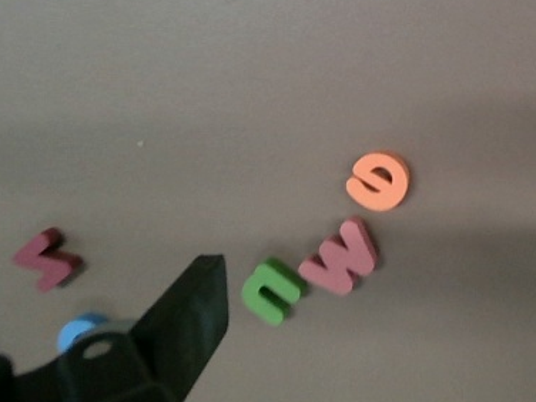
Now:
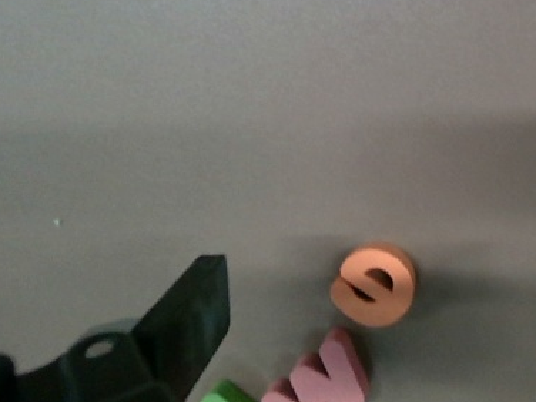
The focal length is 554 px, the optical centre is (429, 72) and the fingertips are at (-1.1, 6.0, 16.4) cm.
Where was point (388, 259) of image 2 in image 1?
[387, 160]
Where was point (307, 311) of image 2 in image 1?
[329, 203]
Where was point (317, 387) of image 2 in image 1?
[339, 256]
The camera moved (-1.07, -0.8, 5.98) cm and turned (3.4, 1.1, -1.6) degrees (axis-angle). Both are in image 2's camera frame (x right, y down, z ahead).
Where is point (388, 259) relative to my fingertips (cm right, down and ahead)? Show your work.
In image 1: (387, 160)
Lens distortion: small
Corrected for the turn = (387, 160) rotated by (-3.4, -1.1, 1.6) degrees = (373, 193)
Disparity in y = 193 - 259 = -66 px
Pixels from centre = 193 - 72 = 121 px
Depth = (focal length · move down - pixels from centre · move ahead) / disparity = (554 · (-0.8) - 121 · 5.98) / (-66) = (-443.2 - 723.58) / (-66) = -1166.78 / (-66) = 17.7 cm
Right of the camera = (x - centre x) · depth / focal length = (388 - 429) · 17.7 / 554 = -1.3 cm
Down from the camera = (y - centre y) · depth / focal length = (259 - 72) · 17.7 / 554 = 6.0 cm
Offset = (right, down, depth) - fingertips = (-1.3, 6.0, 17.7) - (-1.1, 6.0, 16.4) = (-0.2, 0.0, 1.3) cm
Between the fingers? maybe
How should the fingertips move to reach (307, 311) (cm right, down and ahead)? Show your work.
In image 1: (329, 203)
Lens distortion: small
Corrected for the turn = (329, 203) rotated by (-3.4, -1.1, 1.6) degrees = (312, 236)
Disparity in y = 236 - 311 = -75 px
Pixels from centre = 236 - 72 = 164 px
Depth = (focal length · move down - pixels from centre · move ahead) / disparity = (554 · (-0.8) - 164 · 5.98) / (-75) = (-443.2 - 980.72) / (-75) = -1423.92 / (-75) = 19.0 cm
Right of the camera = (x - centre x) · depth / focal length = (307 - 429) · 19.0 / 554 = -4.2 cm
Down from the camera = (y - centre y) · depth / focal length = (311 - 72) · 19.0 / 554 = 8.2 cm
Offset = (right, down, depth) - fingertips = (-4.2, 8.2, 19.0) - (-1.1, 6.0, 16.4) = (-3.1, 2.2, 2.6) cm
Between the fingers? no
